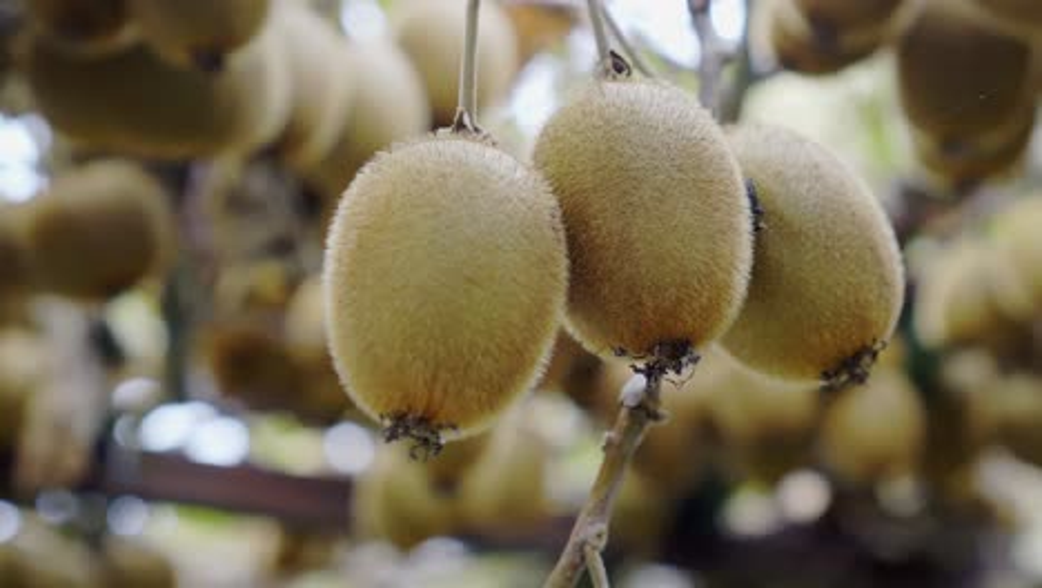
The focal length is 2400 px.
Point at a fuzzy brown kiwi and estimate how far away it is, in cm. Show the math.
Pixel: (444, 286)
Edge pixels: (421, 444), (464, 136)
Span in the image = √((464 - 421)² + (444 - 136)²) = 311 px
Actual span ≈ 6.6 cm
Distance = focal length · actual span / span in the image = 2400 · 6.6 / 311 = 50.9 cm
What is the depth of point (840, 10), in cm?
66.7
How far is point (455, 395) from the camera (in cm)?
51.0
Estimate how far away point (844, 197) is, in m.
0.555
